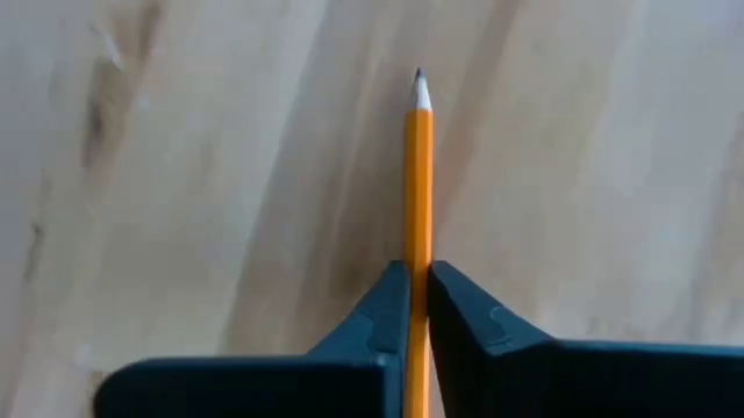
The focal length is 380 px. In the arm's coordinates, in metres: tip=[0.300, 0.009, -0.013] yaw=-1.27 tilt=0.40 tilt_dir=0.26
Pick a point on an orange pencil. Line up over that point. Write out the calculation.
Orange pencil: pixel (419, 174)
Where the gripper would land: (414, 273)
Error right in the image ≈ -0.001 m
Error up in the image ≈ 0.027 m
Image right, in the arm's axes = (cos(yaw), sin(yaw)) = (cos(-1.27), sin(-1.27)) = (0.296, -0.955)
Image up, in the arm's axes = (-sin(yaw), cos(yaw)) = (0.955, 0.296)
Move = error right · image right + error up · image up = -0.001 · (0.296, -0.955) + 0.027 · (0.955, 0.296) = (0.025, 0.009) m
Goal = tip + move = (0.300, 0.009) + (0.025, 0.009) = (0.325, 0.018) m
Length of the move = √(0.025² + 0.009²) = 0.027 m
Already lined up (within 0.02 m)? 0.027 ≥ 0.02, so no
